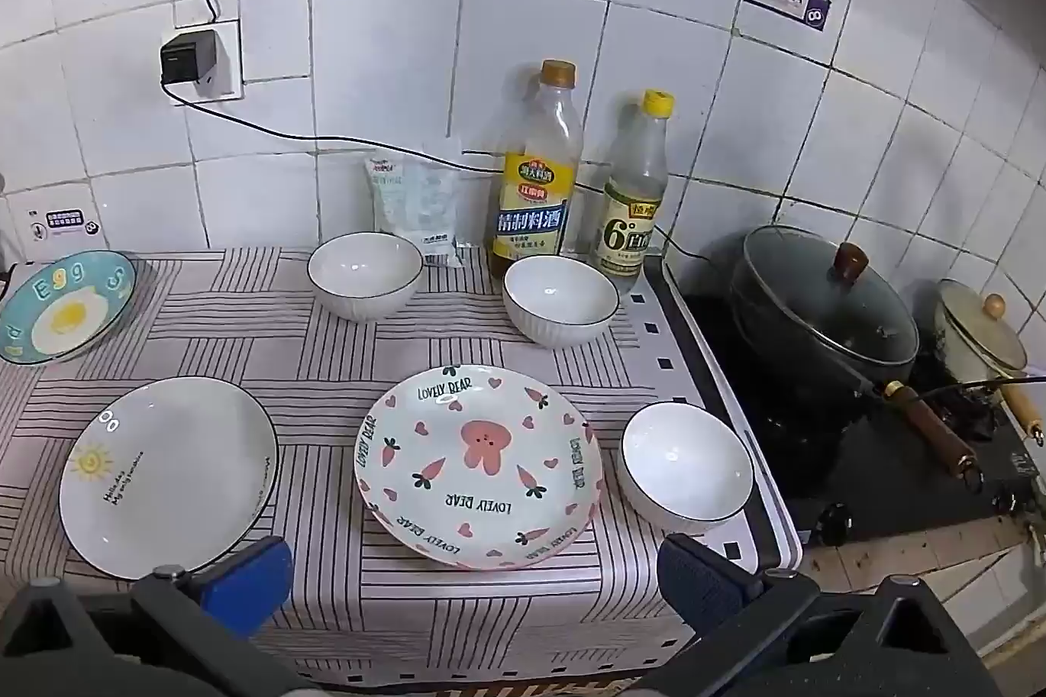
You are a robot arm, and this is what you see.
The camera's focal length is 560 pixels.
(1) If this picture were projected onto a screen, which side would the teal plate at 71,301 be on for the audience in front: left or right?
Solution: Left.
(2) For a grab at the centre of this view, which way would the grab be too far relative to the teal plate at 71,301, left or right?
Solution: Right.
